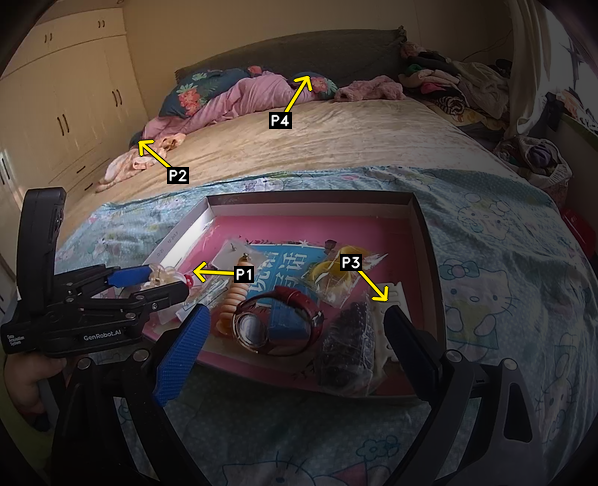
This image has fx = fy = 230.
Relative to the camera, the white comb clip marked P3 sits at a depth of 152 millimetres.
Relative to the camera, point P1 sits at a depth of 243 millimetres.
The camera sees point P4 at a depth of 1181 millimetres.
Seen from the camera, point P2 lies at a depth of 1084 millimetres.
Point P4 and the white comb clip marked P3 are 1519 millimetres apart.
